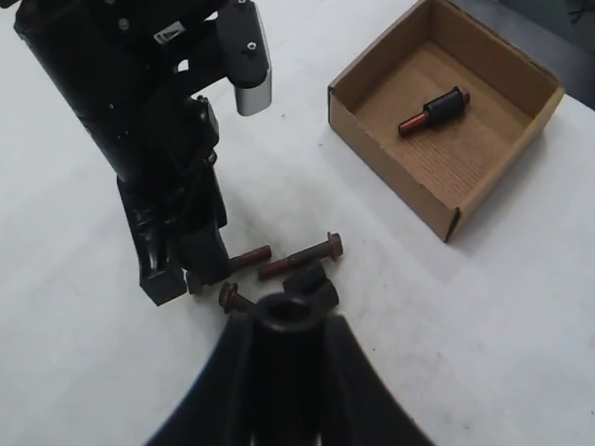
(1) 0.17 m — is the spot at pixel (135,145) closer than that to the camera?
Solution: No.
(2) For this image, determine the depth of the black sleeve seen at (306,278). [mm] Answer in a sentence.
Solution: The black sleeve seen at (306,278) sits 352 mm from the camera.
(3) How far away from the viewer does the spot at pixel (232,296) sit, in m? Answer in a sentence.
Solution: In camera coordinates, the spot at pixel (232,296) has a depth of 0.357 m.
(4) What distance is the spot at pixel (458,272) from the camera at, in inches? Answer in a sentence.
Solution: The range from the camera to the spot at pixel (458,272) is 14.0 in.
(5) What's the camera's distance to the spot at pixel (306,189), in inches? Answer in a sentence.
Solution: The distance from the camera to the spot at pixel (306,189) is 15.7 in.
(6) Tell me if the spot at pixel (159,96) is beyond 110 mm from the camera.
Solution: Yes.
